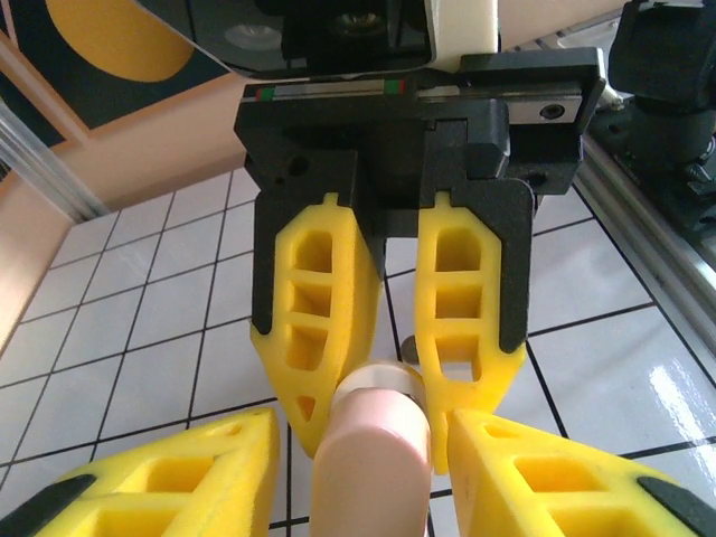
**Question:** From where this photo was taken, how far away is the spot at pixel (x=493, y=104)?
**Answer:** 105 millimeters

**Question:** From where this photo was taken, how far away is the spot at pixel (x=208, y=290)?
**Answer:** 507 millimeters

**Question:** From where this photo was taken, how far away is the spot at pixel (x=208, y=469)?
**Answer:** 70 millimeters

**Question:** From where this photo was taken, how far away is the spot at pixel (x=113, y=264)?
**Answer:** 605 millimeters

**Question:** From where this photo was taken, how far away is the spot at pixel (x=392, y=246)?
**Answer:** 457 millimeters

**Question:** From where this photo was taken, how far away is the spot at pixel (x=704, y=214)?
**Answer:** 355 millimeters

